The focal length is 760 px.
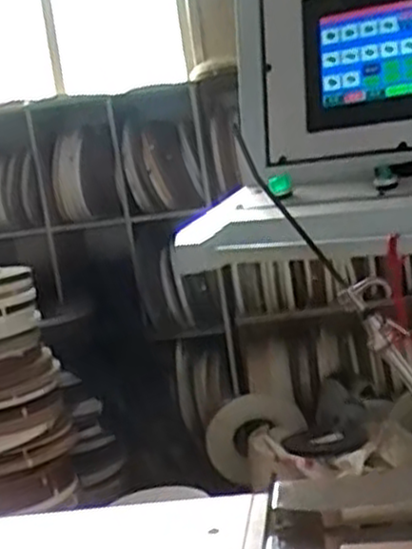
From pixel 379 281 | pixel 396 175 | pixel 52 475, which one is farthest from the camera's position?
pixel 52 475

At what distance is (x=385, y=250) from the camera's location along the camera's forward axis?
2.662ft

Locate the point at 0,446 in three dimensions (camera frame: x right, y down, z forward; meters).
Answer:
(-0.655, 0.551, 2.469)

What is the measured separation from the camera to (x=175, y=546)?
0.832m

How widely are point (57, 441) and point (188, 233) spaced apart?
1.793m

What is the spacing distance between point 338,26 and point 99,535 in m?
0.748

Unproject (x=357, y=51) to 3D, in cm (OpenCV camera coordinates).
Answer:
(21.2, -31.2, 106.3)

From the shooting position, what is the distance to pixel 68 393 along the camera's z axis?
9.192 feet

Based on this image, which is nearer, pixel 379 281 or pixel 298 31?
pixel 379 281

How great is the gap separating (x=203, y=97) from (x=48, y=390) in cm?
121.1

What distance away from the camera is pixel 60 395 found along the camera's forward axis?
8.904ft

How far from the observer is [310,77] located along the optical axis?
1.073m

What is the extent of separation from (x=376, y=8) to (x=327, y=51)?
0.088 meters

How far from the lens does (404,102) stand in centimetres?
103.8

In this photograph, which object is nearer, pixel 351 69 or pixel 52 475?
pixel 351 69

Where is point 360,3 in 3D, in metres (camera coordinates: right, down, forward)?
(0.216, -0.380, 1.063)

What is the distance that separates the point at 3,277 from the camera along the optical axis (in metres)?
2.496

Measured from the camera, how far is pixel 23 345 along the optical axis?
251.0cm

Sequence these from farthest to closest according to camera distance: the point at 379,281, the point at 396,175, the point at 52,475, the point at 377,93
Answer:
the point at 52,475
the point at 377,93
the point at 396,175
the point at 379,281

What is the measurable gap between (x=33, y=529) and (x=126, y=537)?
0.104 m

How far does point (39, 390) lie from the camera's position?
2.555m

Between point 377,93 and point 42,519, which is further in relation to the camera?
point 377,93

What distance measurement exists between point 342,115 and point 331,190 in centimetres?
14.3
